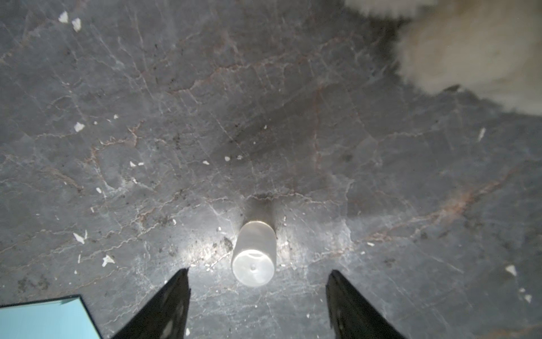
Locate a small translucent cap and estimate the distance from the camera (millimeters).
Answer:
(254, 255), 101 millimeters

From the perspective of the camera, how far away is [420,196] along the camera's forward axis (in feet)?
0.36

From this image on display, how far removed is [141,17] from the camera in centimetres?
9.9

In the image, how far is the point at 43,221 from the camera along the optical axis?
5.36 inches

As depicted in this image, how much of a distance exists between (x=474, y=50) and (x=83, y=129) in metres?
0.19

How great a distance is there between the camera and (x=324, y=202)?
0.379 feet

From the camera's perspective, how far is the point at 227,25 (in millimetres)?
97

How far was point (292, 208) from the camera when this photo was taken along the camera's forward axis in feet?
0.39

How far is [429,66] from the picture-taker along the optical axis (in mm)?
78

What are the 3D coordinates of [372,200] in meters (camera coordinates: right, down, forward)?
(0.068, 0.018, 0.113)

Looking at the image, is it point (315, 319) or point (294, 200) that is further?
point (315, 319)

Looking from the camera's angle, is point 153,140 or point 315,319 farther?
point 315,319

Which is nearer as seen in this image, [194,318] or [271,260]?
[271,260]

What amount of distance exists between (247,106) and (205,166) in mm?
42

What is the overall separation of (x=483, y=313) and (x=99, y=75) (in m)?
0.28

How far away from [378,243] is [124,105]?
0.17m

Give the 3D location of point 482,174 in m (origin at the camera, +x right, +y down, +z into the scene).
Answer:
(0.123, 0.003, 0.104)

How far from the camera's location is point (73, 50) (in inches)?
4.16
